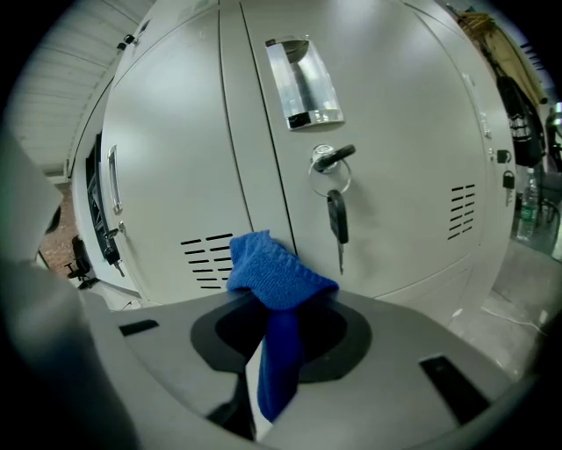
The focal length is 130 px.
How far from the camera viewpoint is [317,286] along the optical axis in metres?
0.077

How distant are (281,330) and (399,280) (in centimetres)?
12.9

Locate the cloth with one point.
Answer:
[277, 273]

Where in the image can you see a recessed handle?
(303, 83)

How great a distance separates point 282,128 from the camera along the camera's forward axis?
0.086 metres

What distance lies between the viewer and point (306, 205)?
3.87 inches

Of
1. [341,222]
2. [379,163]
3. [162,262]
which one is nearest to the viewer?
[341,222]

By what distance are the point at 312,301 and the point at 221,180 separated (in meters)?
0.110

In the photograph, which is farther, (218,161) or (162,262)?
(162,262)

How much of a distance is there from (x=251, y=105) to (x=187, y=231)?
0.127 metres

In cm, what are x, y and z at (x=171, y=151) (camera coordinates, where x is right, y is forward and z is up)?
(-10.9, 9.7, 6.7)

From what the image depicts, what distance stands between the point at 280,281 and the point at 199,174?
10.7cm

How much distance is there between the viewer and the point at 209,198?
0.343ft

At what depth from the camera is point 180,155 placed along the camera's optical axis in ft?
0.320

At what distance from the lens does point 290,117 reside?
8.3 cm

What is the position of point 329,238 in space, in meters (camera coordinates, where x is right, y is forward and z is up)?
(0.037, 0.103, -0.014)

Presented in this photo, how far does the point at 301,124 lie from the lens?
83mm

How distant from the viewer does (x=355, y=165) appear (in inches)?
3.43

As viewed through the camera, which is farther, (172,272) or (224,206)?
(172,272)

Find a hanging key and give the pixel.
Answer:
(335, 215)
